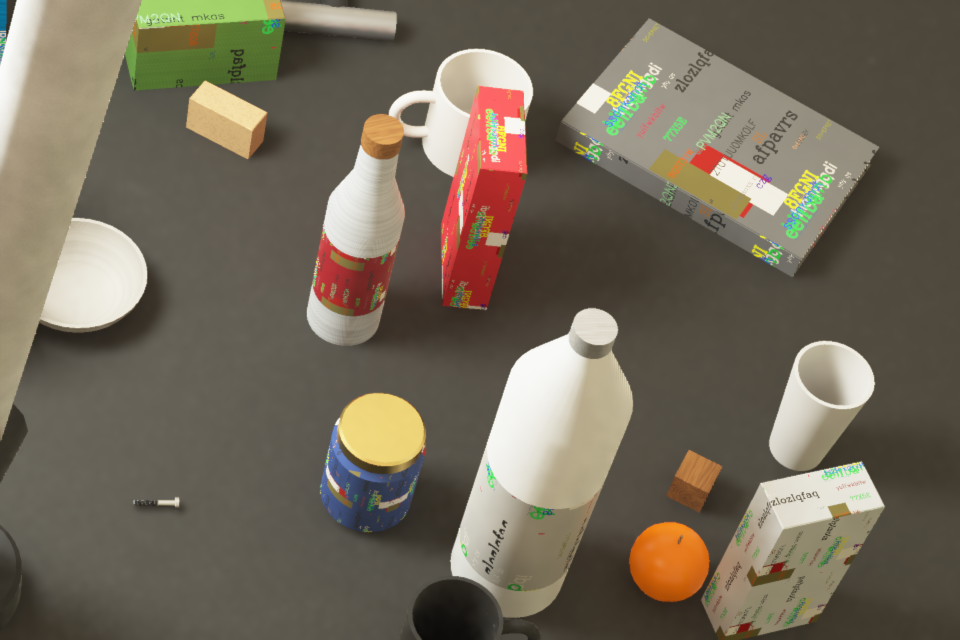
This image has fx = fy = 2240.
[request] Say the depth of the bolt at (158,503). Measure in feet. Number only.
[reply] 6
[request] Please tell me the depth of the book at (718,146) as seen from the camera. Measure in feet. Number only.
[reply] 7
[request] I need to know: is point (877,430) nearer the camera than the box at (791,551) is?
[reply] no
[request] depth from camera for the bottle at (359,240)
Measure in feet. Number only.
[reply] 6
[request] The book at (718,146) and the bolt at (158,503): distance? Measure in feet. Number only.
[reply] 2
